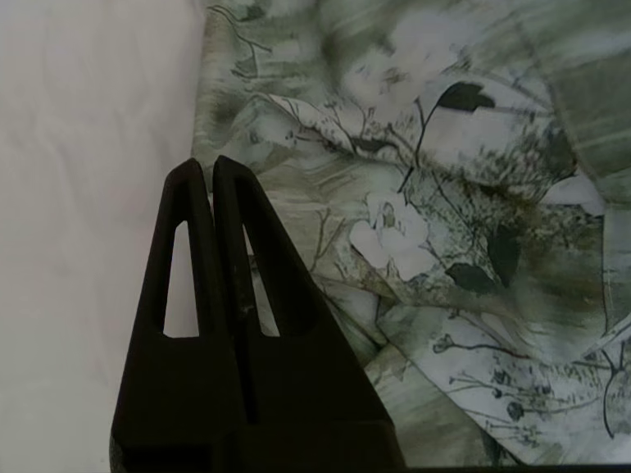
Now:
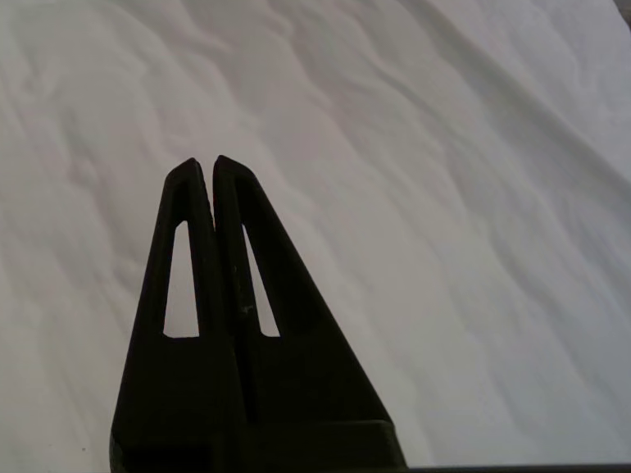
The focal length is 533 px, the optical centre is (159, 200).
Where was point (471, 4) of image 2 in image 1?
out of view
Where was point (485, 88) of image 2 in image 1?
out of view
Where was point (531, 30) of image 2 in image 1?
out of view
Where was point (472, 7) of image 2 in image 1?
out of view
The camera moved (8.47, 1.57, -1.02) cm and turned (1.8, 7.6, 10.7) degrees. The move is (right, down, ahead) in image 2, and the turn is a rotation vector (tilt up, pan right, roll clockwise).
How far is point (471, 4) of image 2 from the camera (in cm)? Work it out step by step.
Match in image 1: out of view, so can't triangulate
Depth ≈ 43.2 cm
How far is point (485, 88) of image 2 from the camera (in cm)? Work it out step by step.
Match in image 1: out of view, so can't triangulate
Depth ≈ 40.9 cm
